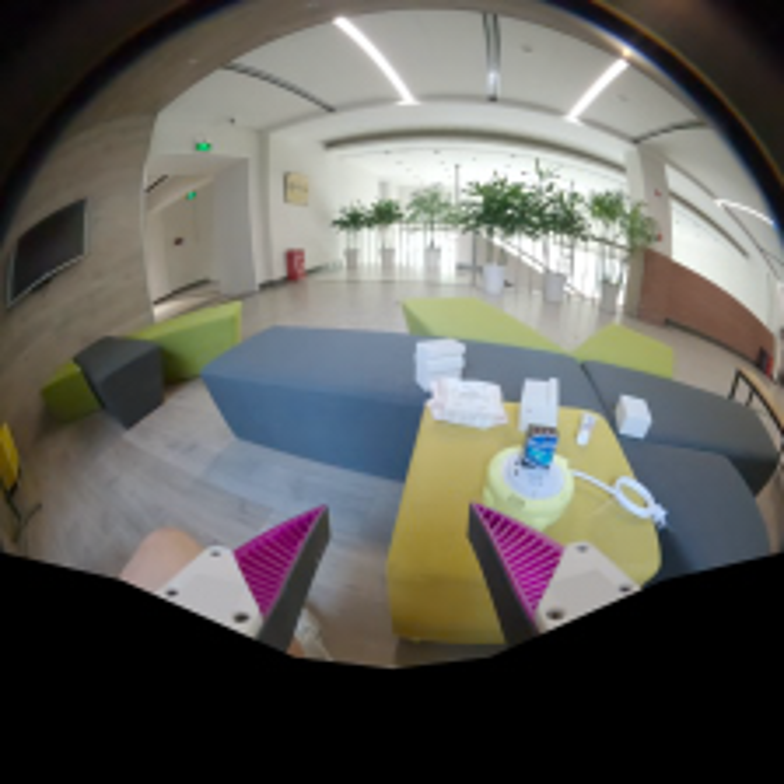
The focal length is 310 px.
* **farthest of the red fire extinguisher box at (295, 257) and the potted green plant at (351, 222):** the potted green plant
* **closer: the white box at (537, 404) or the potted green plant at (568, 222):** the white box
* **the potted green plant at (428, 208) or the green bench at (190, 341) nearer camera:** the green bench
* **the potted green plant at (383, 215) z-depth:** 547.9 cm
